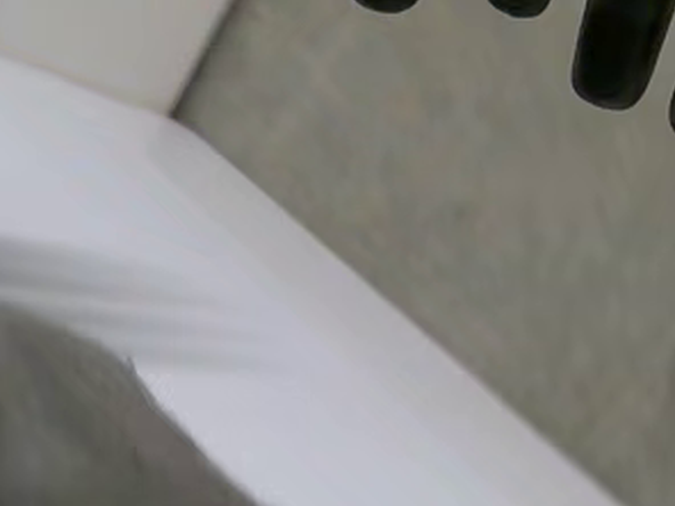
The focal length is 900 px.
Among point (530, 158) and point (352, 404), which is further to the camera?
point (530, 158)

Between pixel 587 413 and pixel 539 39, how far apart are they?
1.013 feet

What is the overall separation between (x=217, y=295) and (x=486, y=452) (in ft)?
0.707

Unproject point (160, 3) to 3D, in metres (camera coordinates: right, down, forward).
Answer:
(-0.172, -0.242, 0.902)

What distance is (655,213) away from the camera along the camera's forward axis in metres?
0.681

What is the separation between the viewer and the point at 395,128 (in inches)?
32.70

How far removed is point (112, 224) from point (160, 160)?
0.659ft

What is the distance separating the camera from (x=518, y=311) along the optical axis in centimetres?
73.4

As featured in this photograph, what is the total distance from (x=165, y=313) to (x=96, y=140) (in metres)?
0.274

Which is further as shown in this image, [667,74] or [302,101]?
[302,101]

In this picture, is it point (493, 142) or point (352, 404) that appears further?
point (493, 142)

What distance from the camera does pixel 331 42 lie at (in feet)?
2.903

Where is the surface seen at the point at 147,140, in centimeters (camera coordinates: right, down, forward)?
(-17.7, -10.4, 85.3)

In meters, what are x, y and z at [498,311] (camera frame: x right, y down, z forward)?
(0.134, 0.049, 0.745)

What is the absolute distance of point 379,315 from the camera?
2.484ft

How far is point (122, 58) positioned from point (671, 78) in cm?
51.8

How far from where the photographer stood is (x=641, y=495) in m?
0.654

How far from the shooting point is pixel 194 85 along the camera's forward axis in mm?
984

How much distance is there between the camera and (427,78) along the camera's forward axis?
816mm

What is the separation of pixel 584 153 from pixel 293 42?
1.101ft

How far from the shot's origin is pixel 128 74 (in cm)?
92.3
